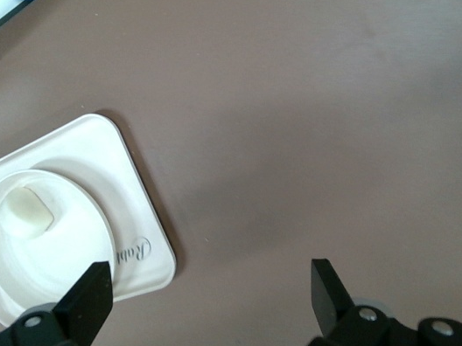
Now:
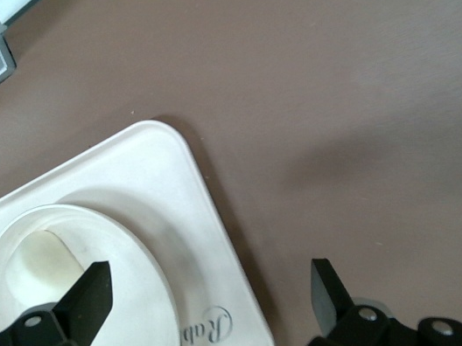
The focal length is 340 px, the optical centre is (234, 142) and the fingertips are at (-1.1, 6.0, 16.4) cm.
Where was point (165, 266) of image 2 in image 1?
[107, 212]
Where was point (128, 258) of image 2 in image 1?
[82, 206]
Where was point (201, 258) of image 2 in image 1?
[130, 205]
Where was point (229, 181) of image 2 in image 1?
[147, 155]
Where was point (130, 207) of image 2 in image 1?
[82, 171]
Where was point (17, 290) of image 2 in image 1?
[6, 227]
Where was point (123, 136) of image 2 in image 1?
[75, 124]
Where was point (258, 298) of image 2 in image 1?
[167, 232]
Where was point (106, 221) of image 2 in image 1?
[65, 181]
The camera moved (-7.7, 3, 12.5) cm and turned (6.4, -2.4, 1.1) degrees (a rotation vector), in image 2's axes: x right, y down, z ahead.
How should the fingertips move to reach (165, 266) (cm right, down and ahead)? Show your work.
Same point in image 1: (107, 212)
Lens distortion: small
Corrected for the turn = (107, 212) rotated by (-6.4, 2.4, -1.1) degrees = (121, 254)
Disparity in x = 121 − 165 = -44 px
Pixels from centre = 121 − 234 = -113 px
Depth = (focal length × move right − pixels from centre × move ahead) / disparity = (340 × (-7.7) − (-113) × 12.5) / (-44) = (-2618 − (-1412.5)) / (-44) = -1205.5 / (-44) = 27.4 cm
Right of the camera = (x − centre x) × depth / focal length = (165 − 234) × 27.4 / 340 = -5.6 cm
Down from the camera = (y − centre y) × depth / focal length = (266 − 142) × 27.4 / 340 = 10.0 cm
Offset = (right, down, depth) − fingertips = (-5.6, 10.0, 27.4) − (-1.1, 6.0, 16.4) = (-4.5, 4.0, 11.0) cm
Between the fingers? no
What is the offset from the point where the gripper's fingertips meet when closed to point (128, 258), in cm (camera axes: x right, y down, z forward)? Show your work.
Same point in image 1: (82, 206)
Lens distortion: small
Corrected for the turn = (82, 206) rotated by (-6.4, 2.4, -1.1) degrees = (96, 248)
Disparity in x = 96 − 128 = -32 px
Pixels from centre = 96 − 234 = -138 px
Depth = (focal length × move right − pixels from centre × move ahead) / disparity = (340 × (-7.7) − (-138) × 12.5) / (-32) = (-2618 − (-1725)) / (-32) = -893 / (-32) = 27.9 cm
Right of the camera = (x − centre x) × depth / focal length = (128 − 234) × 27.9 / 340 = -8.7 cm
Down from the camera = (y − centre y) × depth / focal length = (258 − 142) × 27.9 / 340 = 9.5 cm
Offset = (right, down, depth) − fingertips = (-8.7, 9.5, 27.9) − (-1.1, 6.0, 16.4) = (-7.6, 3.5, 11.5) cm
Between the fingers? no
